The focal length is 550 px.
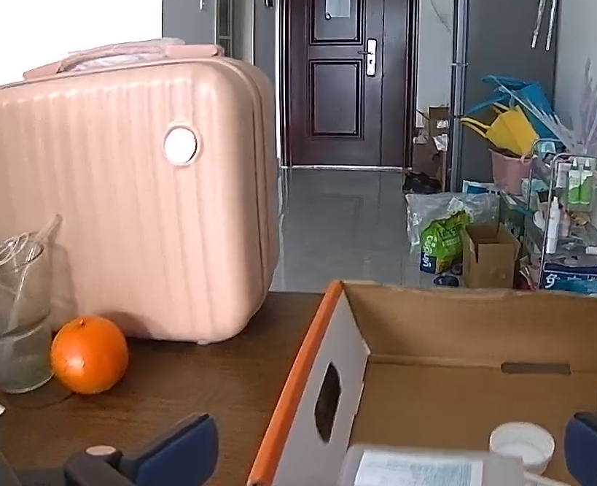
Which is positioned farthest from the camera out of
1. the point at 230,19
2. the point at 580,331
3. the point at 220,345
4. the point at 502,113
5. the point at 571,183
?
the point at 230,19

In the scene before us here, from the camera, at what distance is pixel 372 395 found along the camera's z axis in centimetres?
38.6

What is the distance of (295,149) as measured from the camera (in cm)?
483.4

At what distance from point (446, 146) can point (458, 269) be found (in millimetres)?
1272

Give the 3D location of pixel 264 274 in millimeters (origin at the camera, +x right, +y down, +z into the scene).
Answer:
(-30, 26, 470)

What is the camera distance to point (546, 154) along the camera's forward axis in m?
2.00

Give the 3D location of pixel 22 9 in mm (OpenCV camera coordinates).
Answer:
(-1580, -1296, 2559)

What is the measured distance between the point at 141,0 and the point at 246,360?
2.51 metres

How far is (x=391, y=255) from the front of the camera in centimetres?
284.1

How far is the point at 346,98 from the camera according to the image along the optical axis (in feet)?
15.08

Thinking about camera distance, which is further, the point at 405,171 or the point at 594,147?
the point at 405,171

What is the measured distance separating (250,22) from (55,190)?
3747 mm

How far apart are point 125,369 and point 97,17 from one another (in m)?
2.61

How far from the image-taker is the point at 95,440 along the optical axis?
0.35m

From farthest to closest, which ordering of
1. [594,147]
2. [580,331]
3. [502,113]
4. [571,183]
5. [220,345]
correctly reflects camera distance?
[502,113] > [594,147] > [571,183] > [220,345] > [580,331]

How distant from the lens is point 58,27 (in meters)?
2.56

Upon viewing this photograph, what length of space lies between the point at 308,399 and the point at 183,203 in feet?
0.62

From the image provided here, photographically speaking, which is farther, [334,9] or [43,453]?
[334,9]

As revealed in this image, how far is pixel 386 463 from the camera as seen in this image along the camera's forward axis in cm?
22.8

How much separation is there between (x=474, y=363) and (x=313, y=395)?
17.1cm

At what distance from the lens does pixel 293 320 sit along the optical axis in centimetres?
50.9

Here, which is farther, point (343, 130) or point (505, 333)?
point (343, 130)

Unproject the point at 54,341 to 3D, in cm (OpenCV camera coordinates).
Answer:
(-19.6, 7.3, 39.8)
